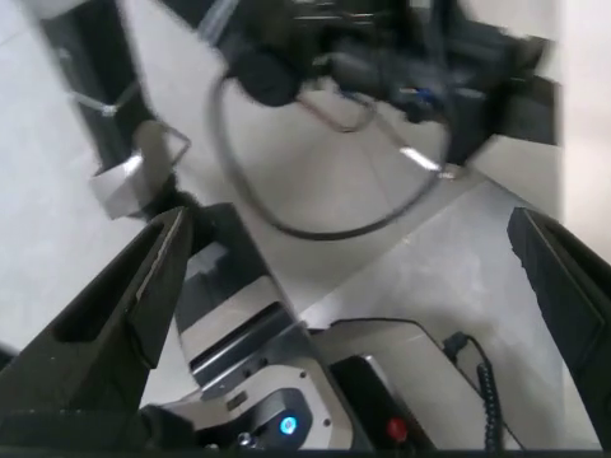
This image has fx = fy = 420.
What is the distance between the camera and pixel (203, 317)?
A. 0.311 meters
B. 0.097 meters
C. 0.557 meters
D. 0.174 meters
C. 0.557 meters
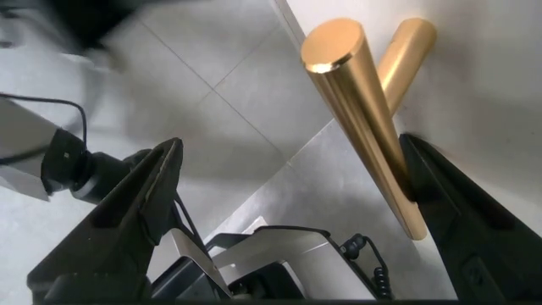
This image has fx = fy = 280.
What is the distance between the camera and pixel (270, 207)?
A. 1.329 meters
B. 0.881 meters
B. 0.881 meters
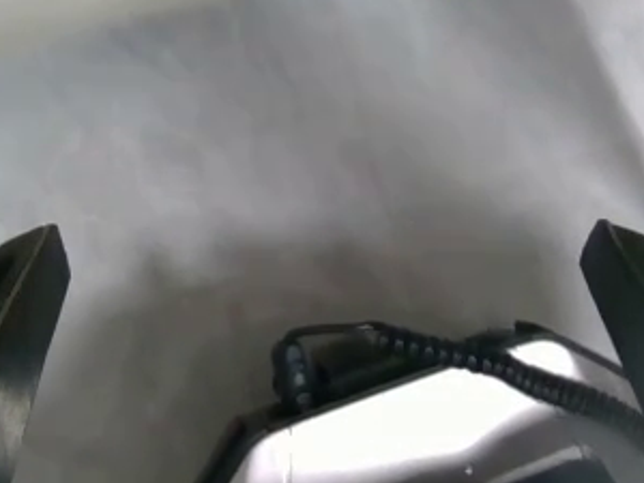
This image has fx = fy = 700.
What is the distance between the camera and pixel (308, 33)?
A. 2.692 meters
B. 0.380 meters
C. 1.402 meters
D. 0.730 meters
D. 0.730 meters
